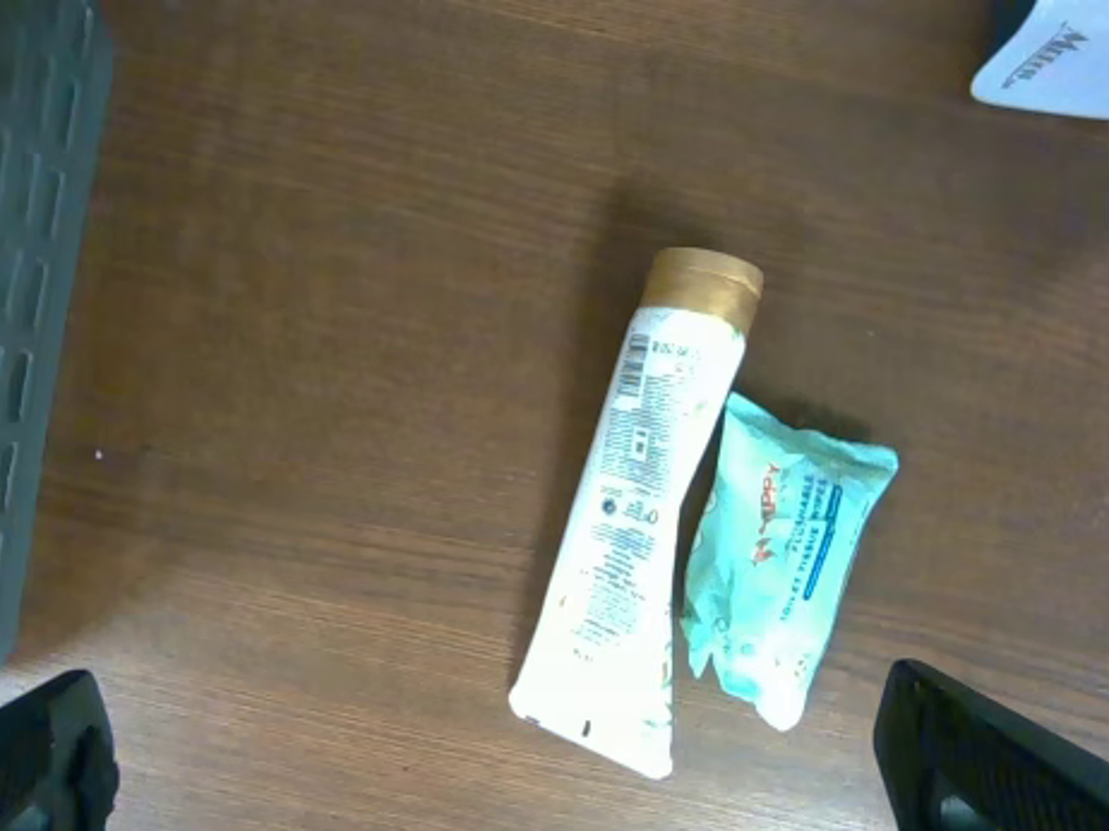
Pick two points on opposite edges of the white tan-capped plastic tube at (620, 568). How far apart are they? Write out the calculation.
True span ≈ 21.1 cm
Edges: (587, 748), (681, 250)
Apparent span = √((681 − 587)² + (748 − 250)²) = 507 px
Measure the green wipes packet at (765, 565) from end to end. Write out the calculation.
True span ≈ 11.5 cm
Edges: (723, 687), (813, 433)
Apparent span = √((813 − 723)² + (687 − 433)²) = 269 px
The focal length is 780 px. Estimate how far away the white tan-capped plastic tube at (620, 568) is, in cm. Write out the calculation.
Distance from the camera = focal length × true span ÷ apparent span = 780 × 21.1 ÷ 507 = 32.5 cm
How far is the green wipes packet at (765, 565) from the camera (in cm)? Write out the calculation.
Distance from the camera = focal length × true span ÷ apparent span = 780 × 11.5 ÷ 269 = 33.3 cm
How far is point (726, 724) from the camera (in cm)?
35.7
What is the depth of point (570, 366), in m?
0.36
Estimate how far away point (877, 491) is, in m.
0.34
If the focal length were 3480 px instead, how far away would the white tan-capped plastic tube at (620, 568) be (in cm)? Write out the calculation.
Distance from the camera = focal length × true span ÷ apparent span = 3480 × 21.1 ÷ 507 = 144.8 cm
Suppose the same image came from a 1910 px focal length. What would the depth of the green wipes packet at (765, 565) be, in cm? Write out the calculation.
Distance from the camera = focal length × true span ÷ apparent span = 1910 × 11.5 ÷ 269 = 81.7 cm
